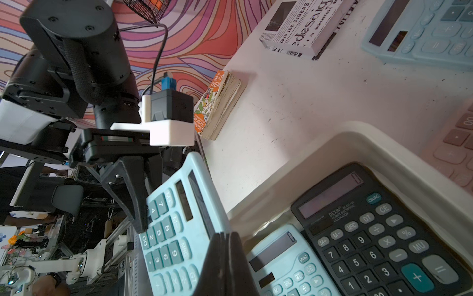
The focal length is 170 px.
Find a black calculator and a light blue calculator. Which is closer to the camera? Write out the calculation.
Black calculator: at (381, 253), depth ≈ 19.9 cm
Light blue calculator: at (288, 271), depth ≈ 25.7 cm
Depths: 19.9 < 25.7
Closer to the camera: black calculator
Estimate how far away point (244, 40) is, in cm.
64.4
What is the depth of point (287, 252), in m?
0.26
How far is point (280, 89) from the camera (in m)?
0.43
